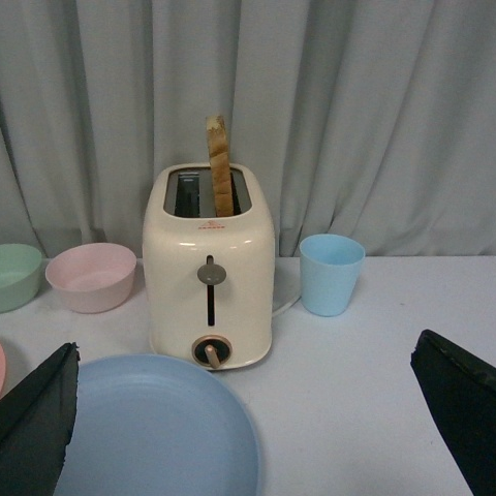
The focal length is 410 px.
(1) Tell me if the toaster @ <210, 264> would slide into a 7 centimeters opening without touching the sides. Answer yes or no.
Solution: no
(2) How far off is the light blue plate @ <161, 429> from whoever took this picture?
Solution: 37.5 centimeters
